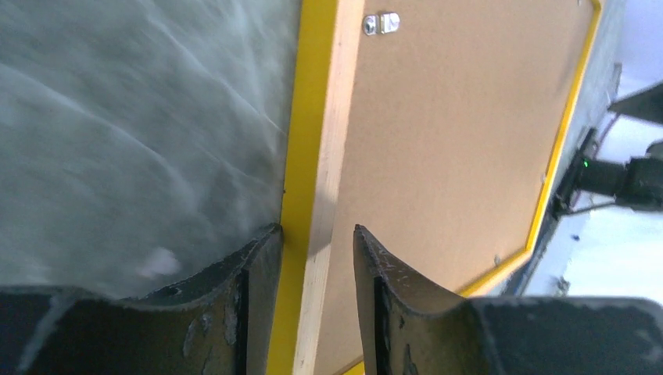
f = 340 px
**distance gripper fingertips→the brown board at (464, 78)?
1. 152mm 2. 313mm**
1

